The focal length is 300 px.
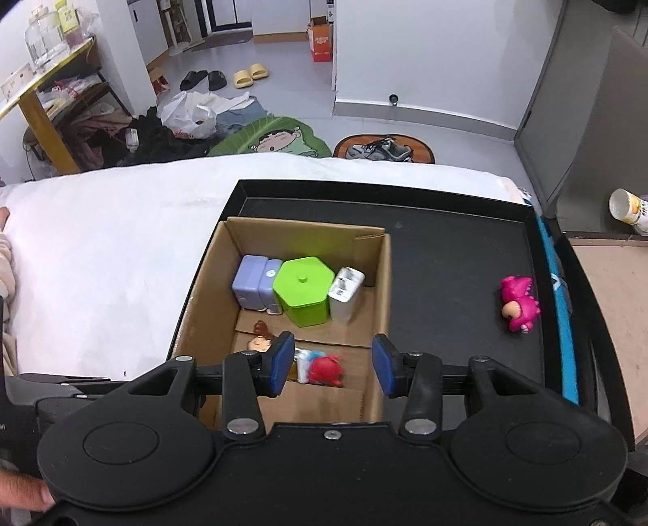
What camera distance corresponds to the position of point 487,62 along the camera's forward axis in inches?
37.75

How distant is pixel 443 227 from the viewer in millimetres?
378

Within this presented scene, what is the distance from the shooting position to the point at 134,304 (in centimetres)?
33.7

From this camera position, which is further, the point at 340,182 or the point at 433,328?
the point at 340,182

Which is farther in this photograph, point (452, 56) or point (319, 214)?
point (452, 56)

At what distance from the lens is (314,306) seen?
0.277m

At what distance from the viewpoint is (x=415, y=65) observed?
1.061 metres

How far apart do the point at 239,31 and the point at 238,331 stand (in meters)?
3.148

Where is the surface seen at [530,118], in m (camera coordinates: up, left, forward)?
(0.717, -0.952, 1.079)

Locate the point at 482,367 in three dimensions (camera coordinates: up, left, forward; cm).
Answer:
(-3.1, -4.7, 8.1)

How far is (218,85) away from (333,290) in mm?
1803

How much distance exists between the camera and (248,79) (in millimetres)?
1469

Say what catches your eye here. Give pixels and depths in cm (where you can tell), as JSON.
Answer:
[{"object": "red toy", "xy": [324, 368], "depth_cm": 26.3}, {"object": "tray", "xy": [454, 291], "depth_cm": 33.3}, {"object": "wooden board", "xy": [608, 304]}]

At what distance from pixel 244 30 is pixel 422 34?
7.277 feet

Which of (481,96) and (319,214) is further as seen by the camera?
(481,96)

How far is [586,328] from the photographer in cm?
31.6

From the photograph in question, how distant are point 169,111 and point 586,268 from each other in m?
1.474

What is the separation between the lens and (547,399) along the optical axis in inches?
2.22
